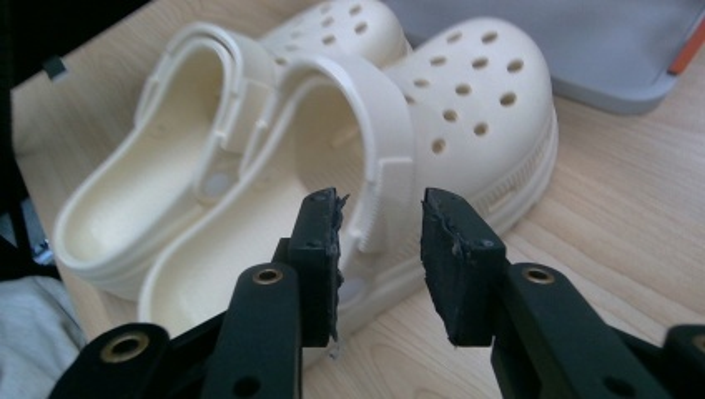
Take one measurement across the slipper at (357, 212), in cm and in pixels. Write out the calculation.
True size ≈ 11.8 cm
Edge pixels: (279, 94), (409, 291)
Size in the image = √((409 − 279)² + (291 − 94)²) = 236 px
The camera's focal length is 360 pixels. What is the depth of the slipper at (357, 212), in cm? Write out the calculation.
Depth = focal length × true size / size in the image = 360 × 11.8 / 236 = 18.0 cm
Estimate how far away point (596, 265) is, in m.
0.185
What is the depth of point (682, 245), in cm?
18.1
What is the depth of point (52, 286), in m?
0.259
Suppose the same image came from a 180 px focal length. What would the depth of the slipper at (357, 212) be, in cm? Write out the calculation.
Depth = focal length × true size / size in the image = 180 × 11.8 / 236 = 9.0 cm
